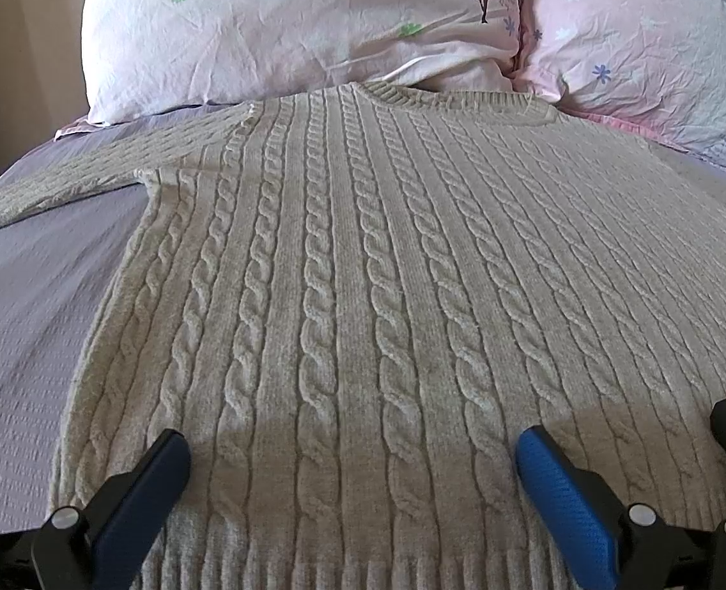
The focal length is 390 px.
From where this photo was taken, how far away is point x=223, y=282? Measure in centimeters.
Roughly 16.5 cm.
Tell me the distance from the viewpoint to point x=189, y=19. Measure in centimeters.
Roughly 31.3 cm.
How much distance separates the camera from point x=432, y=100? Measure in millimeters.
Roughly 371 mm.
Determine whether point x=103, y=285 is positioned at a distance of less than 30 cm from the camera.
Yes.
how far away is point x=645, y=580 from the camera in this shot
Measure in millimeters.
Roughly 40 mm.
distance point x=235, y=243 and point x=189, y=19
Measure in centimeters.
Roughly 32.2 cm.
